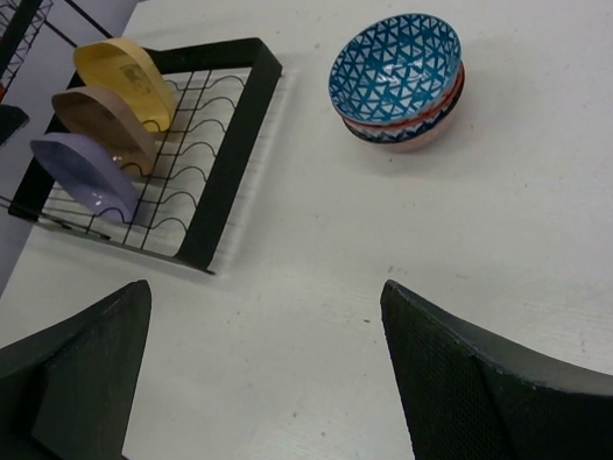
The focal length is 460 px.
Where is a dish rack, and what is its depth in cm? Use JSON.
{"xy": [223, 82], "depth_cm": 63.6}
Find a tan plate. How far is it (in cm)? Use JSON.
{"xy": [92, 113], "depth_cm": 57.9}
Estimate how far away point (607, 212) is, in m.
0.35
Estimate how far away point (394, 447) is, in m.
0.36
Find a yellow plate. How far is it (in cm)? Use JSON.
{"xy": [115, 64], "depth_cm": 64.0}
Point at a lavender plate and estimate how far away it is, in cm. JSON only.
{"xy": [90, 190], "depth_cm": 65.4}
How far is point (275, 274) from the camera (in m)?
0.49
